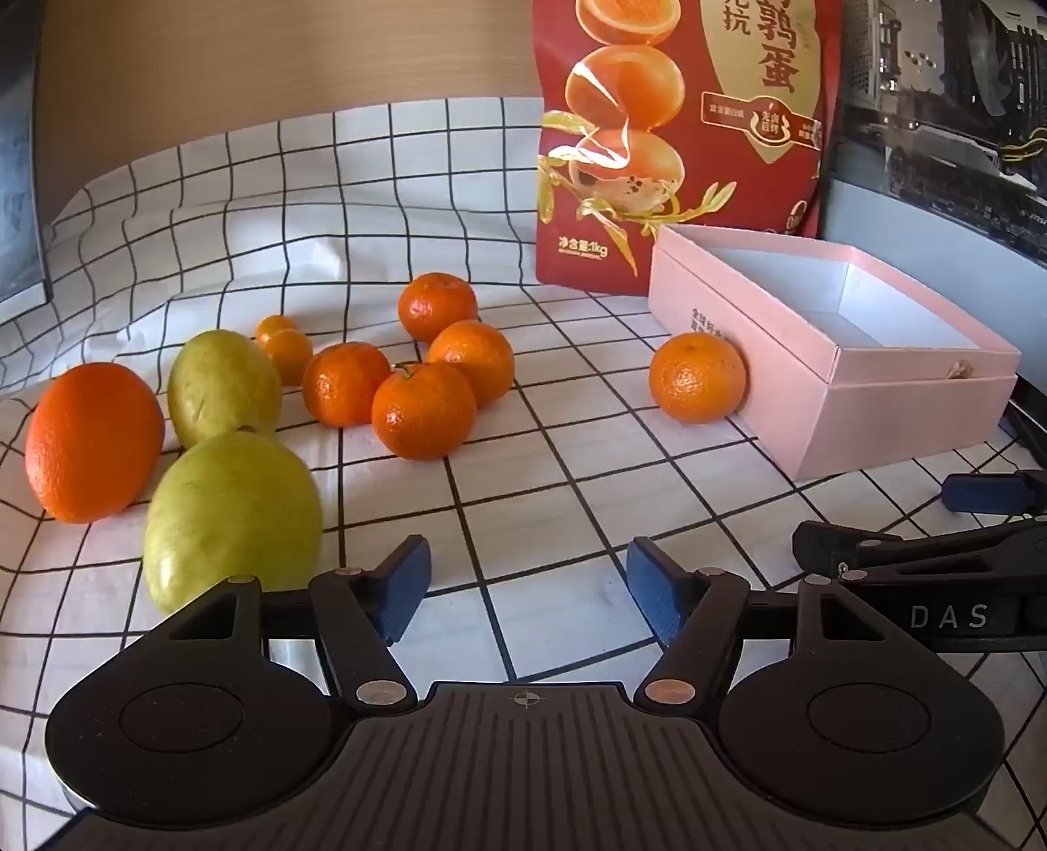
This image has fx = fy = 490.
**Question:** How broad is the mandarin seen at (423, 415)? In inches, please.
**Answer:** 1.8 in

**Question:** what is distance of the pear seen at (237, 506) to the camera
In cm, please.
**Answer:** 12.9 cm

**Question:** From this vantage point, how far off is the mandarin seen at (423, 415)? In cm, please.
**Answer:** 19.7 cm

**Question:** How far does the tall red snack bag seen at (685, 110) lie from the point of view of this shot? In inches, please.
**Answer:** 11.4 in

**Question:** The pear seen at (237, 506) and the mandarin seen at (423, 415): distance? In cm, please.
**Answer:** 8.7 cm

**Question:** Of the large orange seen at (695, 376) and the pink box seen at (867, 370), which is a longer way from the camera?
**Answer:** The large orange

